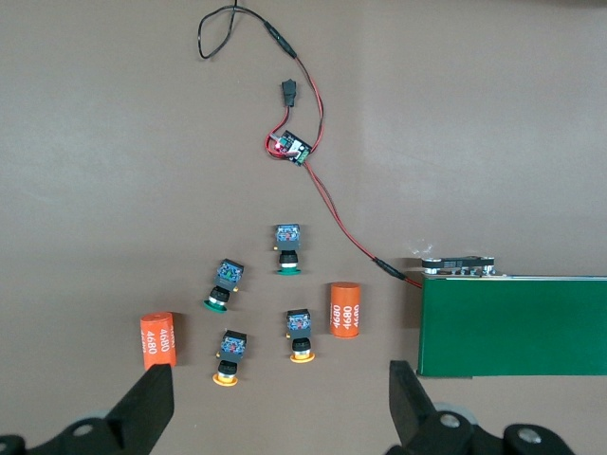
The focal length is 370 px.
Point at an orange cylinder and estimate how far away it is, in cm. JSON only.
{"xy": [156, 324], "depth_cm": 54.4}
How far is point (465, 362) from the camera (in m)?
0.54
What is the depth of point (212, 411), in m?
0.61
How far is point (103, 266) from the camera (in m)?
0.57
